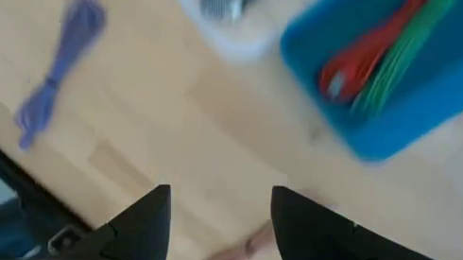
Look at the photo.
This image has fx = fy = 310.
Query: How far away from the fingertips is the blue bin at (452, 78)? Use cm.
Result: 27.4
